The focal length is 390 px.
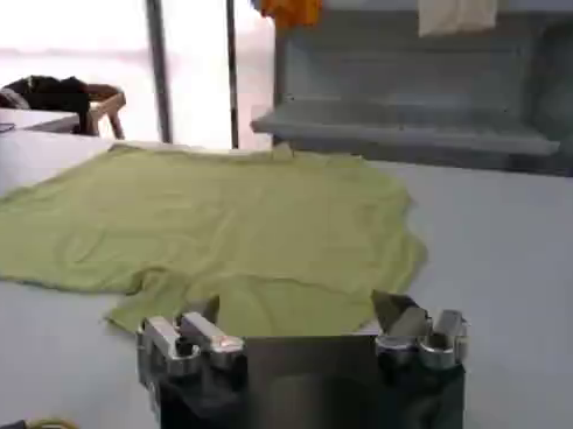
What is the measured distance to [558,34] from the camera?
4.013 ft

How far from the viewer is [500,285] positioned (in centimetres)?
33.8

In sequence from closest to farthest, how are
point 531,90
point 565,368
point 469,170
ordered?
point 565,368 < point 469,170 < point 531,90

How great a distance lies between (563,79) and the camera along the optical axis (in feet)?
4.12

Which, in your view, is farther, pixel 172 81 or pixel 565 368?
pixel 172 81

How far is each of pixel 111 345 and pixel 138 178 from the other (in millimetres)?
353

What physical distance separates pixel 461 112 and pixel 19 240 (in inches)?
55.06

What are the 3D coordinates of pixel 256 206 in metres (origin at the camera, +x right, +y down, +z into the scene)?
(-0.038, -0.009, 0.490)

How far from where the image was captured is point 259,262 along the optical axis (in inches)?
14.54

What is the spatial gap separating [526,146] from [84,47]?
2.13m

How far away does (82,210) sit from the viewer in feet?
1.55

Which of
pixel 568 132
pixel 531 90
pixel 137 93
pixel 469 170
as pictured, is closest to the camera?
pixel 469 170

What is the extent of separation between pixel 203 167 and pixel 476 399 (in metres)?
0.51

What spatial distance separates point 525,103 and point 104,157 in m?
1.39

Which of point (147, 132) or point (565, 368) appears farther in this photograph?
point (147, 132)

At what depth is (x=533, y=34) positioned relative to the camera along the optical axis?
4.236 feet

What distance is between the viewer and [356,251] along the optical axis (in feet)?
1.28

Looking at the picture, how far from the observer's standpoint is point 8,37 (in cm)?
218.1

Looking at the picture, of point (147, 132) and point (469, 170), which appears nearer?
point (469, 170)

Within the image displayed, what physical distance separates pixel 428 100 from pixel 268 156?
102.3 cm

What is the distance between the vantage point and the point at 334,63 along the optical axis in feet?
4.91

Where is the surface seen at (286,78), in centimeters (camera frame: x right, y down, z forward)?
(0.0, -54.7, 156.8)

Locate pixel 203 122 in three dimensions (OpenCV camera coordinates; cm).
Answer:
(-42.7, -47.1, 200.3)
